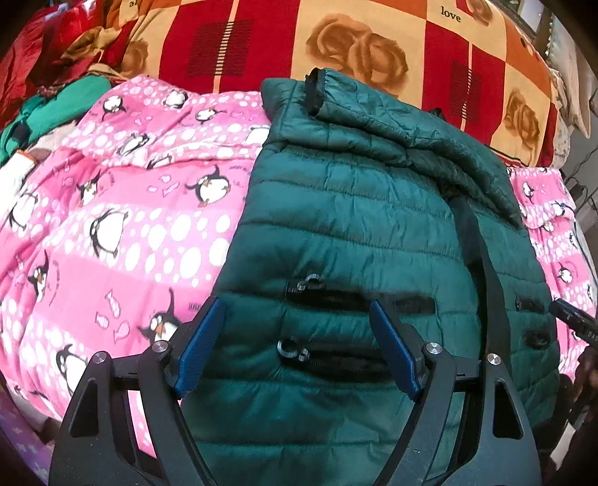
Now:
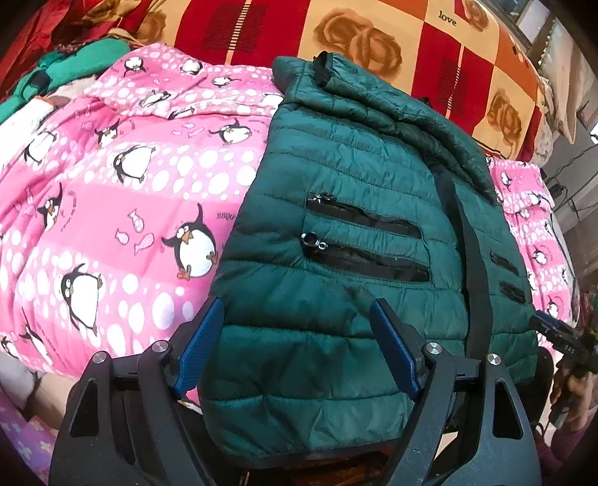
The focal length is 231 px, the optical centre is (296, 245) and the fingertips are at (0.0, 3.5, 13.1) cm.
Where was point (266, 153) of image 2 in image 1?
[242, 220]
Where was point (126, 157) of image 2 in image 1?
[100, 225]
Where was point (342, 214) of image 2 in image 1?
[333, 304]
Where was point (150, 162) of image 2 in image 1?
[123, 233]
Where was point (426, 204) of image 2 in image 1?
[444, 261]
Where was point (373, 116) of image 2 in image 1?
[379, 147]
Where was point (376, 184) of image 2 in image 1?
[382, 246]
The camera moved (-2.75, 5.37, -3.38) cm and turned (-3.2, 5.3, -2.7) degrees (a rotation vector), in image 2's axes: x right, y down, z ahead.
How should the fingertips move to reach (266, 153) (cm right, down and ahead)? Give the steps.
Match in image 1: (242, 220)
Lens distortion: too large to triangulate
Depth ≈ 19.1 cm
Right of the camera ≈ -2.6 cm
Down from the camera ≈ -8.1 cm
From the fingertips = (right, down, depth) − fingertips = (-2.6, -8.1, 19.1) − (0.0, 3.5, 13.1) = (-2.6, -11.6, 6.0) cm
Is that point where the fingertips would close? no
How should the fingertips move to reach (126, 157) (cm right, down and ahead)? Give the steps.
Match in image 1: (100, 225)
Lens distortion: too large to triangulate
Depth ≈ 18.0 cm
Right of the camera ≈ -17.7 cm
Down from the camera ≈ -9.2 cm
From the fingertips = (right, down, depth) − fingertips = (-17.7, -9.2, 18.0) − (0.0, 3.5, 13.1) = (-17.7, -12.7, 4.9) cm
Is that point where the fingertips would close? no
